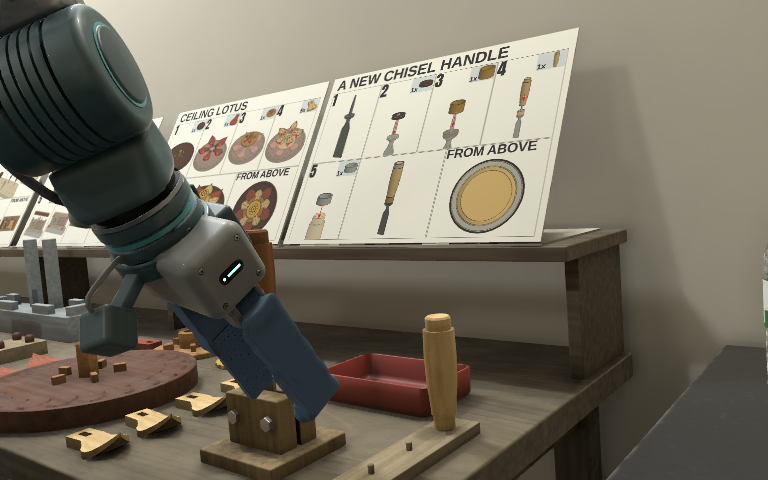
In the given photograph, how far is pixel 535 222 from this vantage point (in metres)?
0.77

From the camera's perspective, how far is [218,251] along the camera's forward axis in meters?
0.39

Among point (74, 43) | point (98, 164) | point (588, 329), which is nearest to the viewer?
point (74, 43)

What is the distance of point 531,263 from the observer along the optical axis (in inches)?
39.70

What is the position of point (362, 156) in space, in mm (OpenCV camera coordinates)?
(-32, -124, 990)

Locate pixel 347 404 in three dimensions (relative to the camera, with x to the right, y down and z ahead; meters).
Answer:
(-0.043, 0.193, 0.778)

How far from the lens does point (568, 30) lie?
859 millimetres

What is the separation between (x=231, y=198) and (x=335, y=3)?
395 millimetres

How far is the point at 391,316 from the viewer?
1185 mm

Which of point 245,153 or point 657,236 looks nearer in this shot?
point 657,236

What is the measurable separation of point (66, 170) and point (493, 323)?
78.9 centimetres

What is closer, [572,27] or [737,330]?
[737,330]

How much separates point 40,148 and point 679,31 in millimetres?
781

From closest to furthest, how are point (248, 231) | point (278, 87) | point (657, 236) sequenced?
point (248, 231) < point (657, 236) < point (278, 87)

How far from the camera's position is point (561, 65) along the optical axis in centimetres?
84.2

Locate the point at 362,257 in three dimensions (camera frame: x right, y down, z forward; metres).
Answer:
(-0.030, 0.024, 0.917)

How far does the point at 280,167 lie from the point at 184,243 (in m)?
0.71

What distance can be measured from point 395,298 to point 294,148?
0.32 metres

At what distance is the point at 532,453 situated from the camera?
0.66 metres

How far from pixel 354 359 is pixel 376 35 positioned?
0.58m

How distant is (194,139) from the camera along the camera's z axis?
4.261ft

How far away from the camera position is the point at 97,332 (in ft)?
1.23

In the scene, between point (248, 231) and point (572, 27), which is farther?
point (572, 27)
